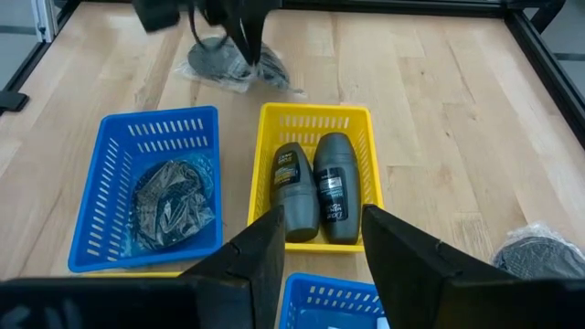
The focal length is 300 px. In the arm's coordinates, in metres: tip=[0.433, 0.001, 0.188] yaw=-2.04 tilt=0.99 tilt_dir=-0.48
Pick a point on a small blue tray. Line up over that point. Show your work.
Small blue tray: pixel (330, 300)
Going straight down, the gripper lands at: (303, 309)
Gap right in the picture ≈ 0.021 m
Gap up in the picture ≈ 0.004 m
Picture right, in the arm's axes = (cos(yaw), sin(yaw)) = (cos(-2.04), sin(-2.04)) = (-0.452, -0.892)
Picture up, in the arm's axes = (-sin(yaw), cos(yaw)) = (0.892, -0.452)
Move = gap right · picture right + gap up · picture up = 0.021 · (-0.452, -0.892) + 0.004 · (0.892, -0.452) = (-0.006, -0.021) m
Goal = tip + move = (0.433, 0.001) + (-0.006, -0.021) = (0.427, -0.020) m
Length of the move = √((-0.006)² + (-0.021)²) = 0.022 m
Already lined up (within 0.02 m)? 0.022 ≥ 0.02, so no
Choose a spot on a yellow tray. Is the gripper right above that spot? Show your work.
Yellow tray: pixel (314, 128)
Going straight down, the gripper lands at: (303, 309)
Gap right in the picture ≈ 0.012 m
Gap up in the picture ≈ 0.177 m
Picture right, in the arm's axes = (cos(yaw), sin(yaw)) = (cos(-2.04), sin(-2.04)) = (-0.452, -0.892)
Picture up, in the arm's axes = (-sin(yaw), cos(yaw)) = (0.892, -0.452)
Move = gap right · picture right + gap up · picture up = 0.012 · (-0.452, -0.892) + 0.177 · (0.892, -0.452) = (0.152, -0.091) m
Goal = tip + move = (0.433, 0.001) + (0.152, -0.091) = (0.585, -0.090) m
Length of the move = √(0.152² + (-0.091)²) = 0.177 m
Lined up (within 0.02 m)? 0.177 ≥ 0.02, so no
